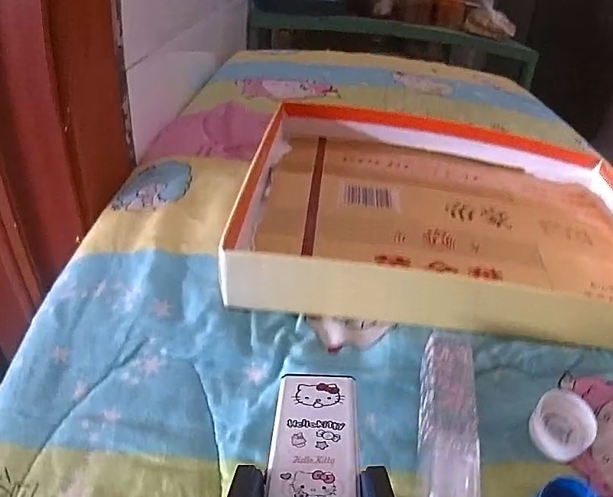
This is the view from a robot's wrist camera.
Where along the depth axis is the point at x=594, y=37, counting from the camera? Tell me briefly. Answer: Maybe 1.908 metres.
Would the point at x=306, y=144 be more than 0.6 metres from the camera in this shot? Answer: nope
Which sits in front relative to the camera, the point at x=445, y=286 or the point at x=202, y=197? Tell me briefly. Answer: Should be the point at x=445, y=286.
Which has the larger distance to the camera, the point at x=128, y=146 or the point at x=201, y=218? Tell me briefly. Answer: The point at x=128, y=146, by depth.
